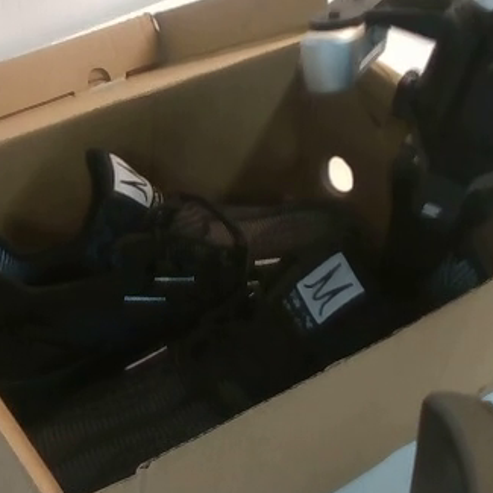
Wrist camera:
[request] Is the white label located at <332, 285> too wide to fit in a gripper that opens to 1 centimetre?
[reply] Yes.
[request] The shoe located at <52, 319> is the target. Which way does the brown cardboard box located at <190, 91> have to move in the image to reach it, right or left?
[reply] left
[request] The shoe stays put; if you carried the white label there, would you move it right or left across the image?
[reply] left
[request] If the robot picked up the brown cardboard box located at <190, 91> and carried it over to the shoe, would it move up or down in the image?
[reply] down
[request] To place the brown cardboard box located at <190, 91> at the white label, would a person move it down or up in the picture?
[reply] down
